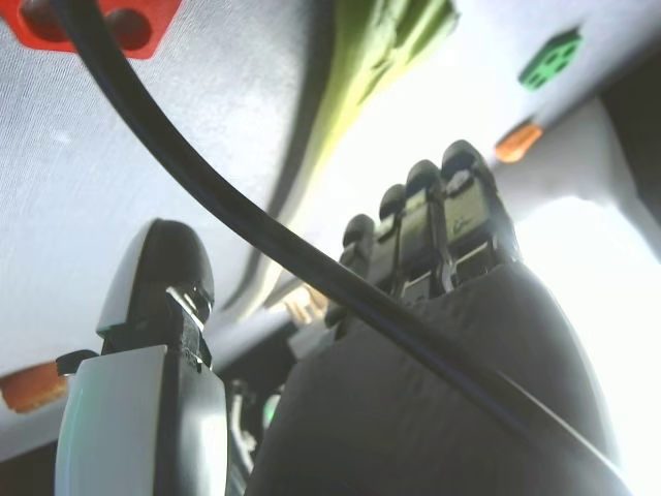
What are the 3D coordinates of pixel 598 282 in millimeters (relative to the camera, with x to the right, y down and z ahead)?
(374, 37, 501)

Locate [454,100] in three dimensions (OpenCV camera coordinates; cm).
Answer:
(7.9, -11.8, 25.0)

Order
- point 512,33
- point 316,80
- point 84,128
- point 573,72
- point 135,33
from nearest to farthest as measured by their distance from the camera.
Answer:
point 135,33, point 84,128, point 316,80, point 512,33, point 573,72

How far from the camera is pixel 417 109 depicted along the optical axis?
233 millimetres

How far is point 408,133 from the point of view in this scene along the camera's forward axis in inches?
10.22

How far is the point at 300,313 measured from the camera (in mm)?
453

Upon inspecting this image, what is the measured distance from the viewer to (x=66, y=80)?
0.10 metres

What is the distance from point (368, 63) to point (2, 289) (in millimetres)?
218

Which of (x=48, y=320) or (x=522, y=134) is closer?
(x=48, y=320)

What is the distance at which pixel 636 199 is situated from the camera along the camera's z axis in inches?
18.28

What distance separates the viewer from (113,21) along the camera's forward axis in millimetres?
96

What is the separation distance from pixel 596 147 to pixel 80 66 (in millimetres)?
567

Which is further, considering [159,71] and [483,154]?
[483,154]

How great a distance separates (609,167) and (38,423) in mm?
846

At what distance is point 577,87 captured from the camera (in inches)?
14.89

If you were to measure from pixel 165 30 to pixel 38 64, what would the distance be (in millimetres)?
39

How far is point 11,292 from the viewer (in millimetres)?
178

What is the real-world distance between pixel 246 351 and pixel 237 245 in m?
0.56

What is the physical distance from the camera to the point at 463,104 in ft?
0.86

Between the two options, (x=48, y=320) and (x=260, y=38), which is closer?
(x=260, y=38)

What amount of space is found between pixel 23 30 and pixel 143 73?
0.04m

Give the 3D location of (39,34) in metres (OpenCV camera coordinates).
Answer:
(-0.082, -0.059, 0.085)

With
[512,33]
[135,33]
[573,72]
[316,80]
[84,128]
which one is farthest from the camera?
[573,72]
